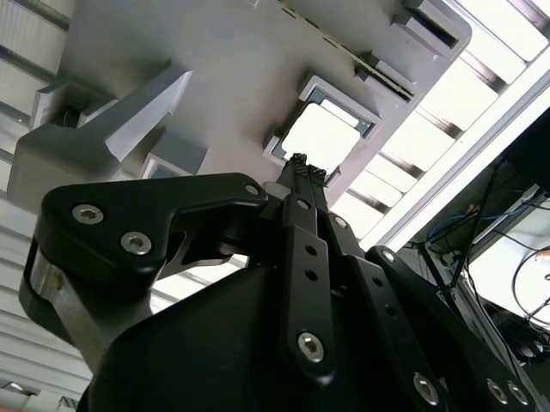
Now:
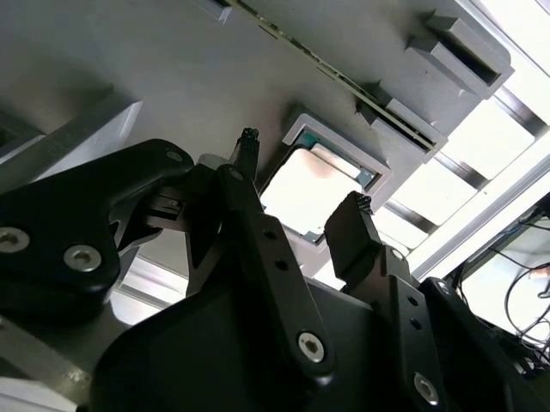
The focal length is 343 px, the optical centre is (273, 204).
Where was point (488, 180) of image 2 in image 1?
[463, 131]
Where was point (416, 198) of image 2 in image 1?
[405, 147]
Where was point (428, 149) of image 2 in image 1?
[409, 99]
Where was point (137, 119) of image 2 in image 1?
[188, 85]
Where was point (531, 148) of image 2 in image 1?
[495, 103]
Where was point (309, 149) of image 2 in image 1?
[319, 104]
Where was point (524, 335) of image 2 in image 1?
[532, 317]
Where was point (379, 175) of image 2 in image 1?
[373, 124]
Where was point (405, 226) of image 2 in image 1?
[397, 172]
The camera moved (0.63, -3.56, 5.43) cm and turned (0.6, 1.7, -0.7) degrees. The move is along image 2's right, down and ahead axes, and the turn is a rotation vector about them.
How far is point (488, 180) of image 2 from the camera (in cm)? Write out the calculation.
In image 1: (463, 131)
Lens distortion: small
With the camera's turn undone = (463, 131) rotated by (-0.6, -1.7, 0.7) degrees = (450, 138)
Disparity in y = 138 - 180 = -42 px
Pixels from centre = 138 - 204 = -66 px
Depth = (focal length × move down - pixels from centre × move ahead) / disparity = (343 × (-3.56) - (-66) × 5.43) / (-42) = (-1221.08 - (-358.38)) / (-42) = -862.7 / (-42) = 20.5 cm
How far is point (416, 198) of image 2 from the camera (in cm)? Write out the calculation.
In image 1: (405, 147)
Lens distortion: small
With the camera's turn undone = (405, 147) rotated by (-0.6, -1.7, 0.7) degrees = (394, 153)
Disparity in y = 153 - 198 = -45 px
Pixels from centre = 153 - 204 = -51 px
Depth = (focal length × move down - pixels from centre × move ahead) / disparity = (343 × (-3.56) - (-51) × 5.43) / (-45) = (-1221.08 - (-276.93)) / (-45) = -944.15 / (-45) = 21.0 cm
